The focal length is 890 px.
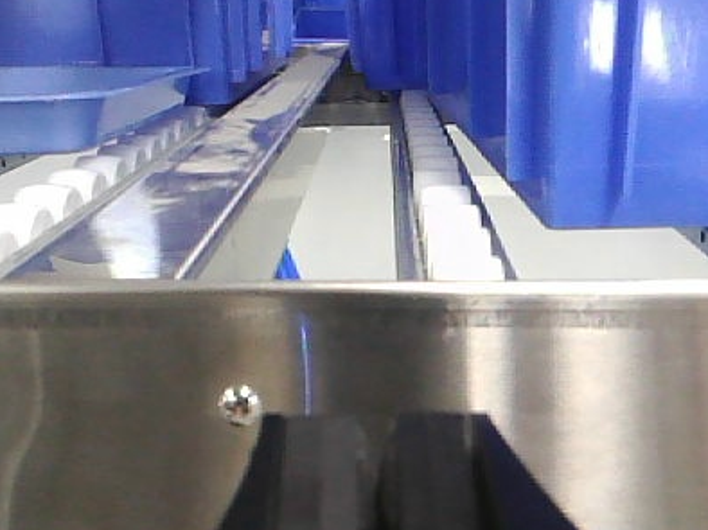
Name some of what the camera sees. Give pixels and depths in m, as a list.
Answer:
- rail [604, 406]: 0.197 m

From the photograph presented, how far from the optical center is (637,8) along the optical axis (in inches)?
11.26

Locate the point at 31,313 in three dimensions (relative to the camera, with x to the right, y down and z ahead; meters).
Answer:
(-0.073, 0.011, 0.203)

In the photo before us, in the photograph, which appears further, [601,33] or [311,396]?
[601,33]

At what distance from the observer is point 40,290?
205mm

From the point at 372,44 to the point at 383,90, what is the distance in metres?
0.050

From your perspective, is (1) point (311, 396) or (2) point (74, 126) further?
(2) point (74, 126)

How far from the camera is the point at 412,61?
75.4 cm

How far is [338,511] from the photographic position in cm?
9.3

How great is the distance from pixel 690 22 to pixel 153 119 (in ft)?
1.184

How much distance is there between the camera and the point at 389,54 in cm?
76.7

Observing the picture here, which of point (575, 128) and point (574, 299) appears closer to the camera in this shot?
point (574, 299)

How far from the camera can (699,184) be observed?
309 mm

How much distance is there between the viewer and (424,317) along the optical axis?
18.3 cm

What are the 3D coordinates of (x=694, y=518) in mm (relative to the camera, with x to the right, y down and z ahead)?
(79, 59, 208)

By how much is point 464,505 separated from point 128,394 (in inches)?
4.98

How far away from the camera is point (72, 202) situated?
1.281 feet

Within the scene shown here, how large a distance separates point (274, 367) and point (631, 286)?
0.081m
